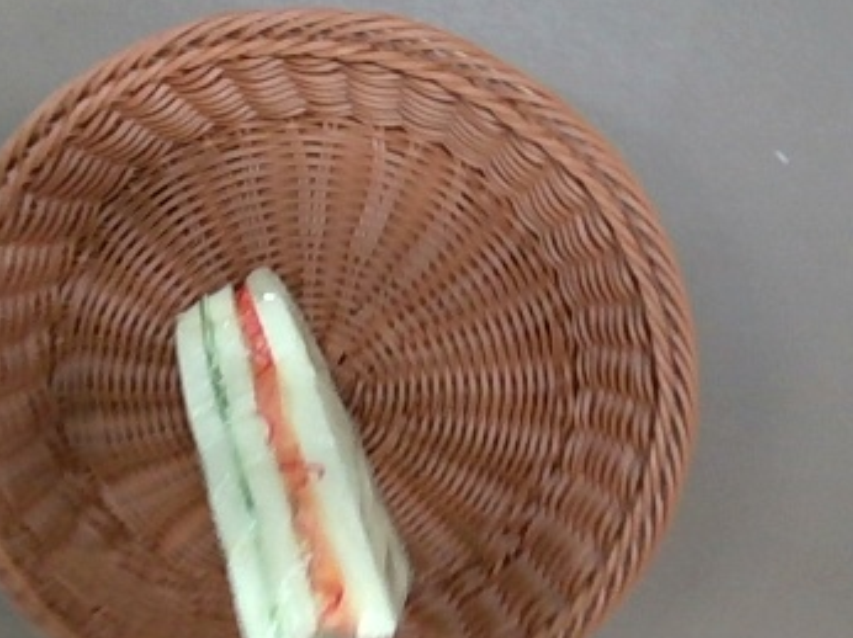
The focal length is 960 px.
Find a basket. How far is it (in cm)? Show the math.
Pixel: (592, 272)
Edges: (11, 141), (614, 605)
Apparent span = sqrt((614 - 11)**2 + (605 - 141)**2) = 761 px
True span ~ 28.9 cm
Distance from the camera = focal length * true span / apparent span = 960 * 28.9 / 761 = 36.5 cm
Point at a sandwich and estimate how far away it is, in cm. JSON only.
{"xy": [287, 493], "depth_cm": 33.0}
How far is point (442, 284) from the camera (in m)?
0.389
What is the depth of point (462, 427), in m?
0.407
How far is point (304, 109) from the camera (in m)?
0.363
